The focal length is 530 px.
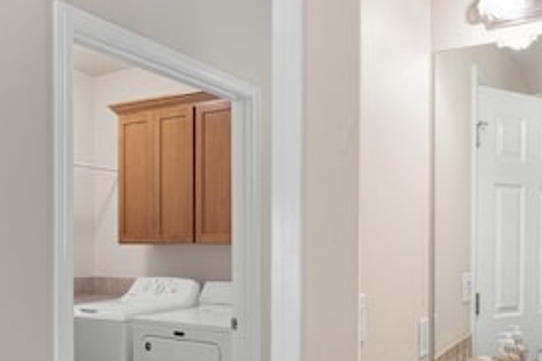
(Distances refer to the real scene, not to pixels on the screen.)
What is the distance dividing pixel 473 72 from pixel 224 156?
1.57 m

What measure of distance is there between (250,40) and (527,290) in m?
1.58

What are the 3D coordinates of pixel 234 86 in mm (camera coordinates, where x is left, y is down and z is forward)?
(128, -377, 2324)

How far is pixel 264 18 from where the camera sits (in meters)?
2.53

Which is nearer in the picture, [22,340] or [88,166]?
[22,340]

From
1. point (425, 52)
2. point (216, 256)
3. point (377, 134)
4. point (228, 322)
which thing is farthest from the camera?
point (216, 256)

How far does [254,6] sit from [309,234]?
1.87 m

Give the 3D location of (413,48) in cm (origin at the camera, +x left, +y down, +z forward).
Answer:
(-44, -39, 159)

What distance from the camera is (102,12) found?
72.2 inches

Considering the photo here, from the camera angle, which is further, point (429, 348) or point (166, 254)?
point (166, 254)

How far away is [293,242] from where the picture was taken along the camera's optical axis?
81 centimetres

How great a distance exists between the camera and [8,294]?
1483 millimetres

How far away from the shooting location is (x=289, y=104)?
0.84 meters

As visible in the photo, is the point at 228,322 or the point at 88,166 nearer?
the point at 228,322

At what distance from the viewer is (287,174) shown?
828mm

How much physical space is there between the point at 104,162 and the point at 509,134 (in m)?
3.04

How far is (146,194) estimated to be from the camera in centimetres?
338

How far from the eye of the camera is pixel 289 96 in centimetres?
84

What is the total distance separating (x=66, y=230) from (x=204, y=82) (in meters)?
0.84

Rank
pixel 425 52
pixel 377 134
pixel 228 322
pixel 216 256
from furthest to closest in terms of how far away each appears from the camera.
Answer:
pixel 216 256, pixel 228 322, pixel 425 52, pixel 377 134

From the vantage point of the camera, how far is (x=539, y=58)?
5.08ft

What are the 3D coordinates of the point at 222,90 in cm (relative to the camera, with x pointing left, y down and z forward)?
(18, -36, 230)

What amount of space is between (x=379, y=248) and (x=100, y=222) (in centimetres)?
305
